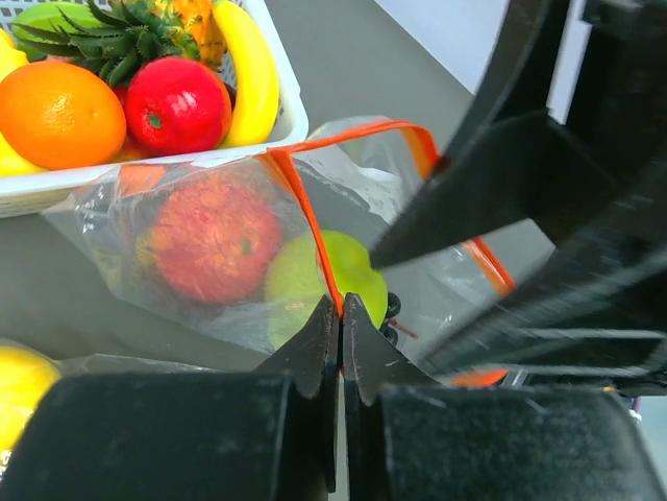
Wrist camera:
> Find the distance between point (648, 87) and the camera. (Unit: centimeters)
Around 11 centimeters.
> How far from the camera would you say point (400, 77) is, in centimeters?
That's 59 centimeters.
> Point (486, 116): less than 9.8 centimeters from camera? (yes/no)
no
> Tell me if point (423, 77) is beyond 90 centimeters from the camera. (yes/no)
no
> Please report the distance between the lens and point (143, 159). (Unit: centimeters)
33 centimeters.
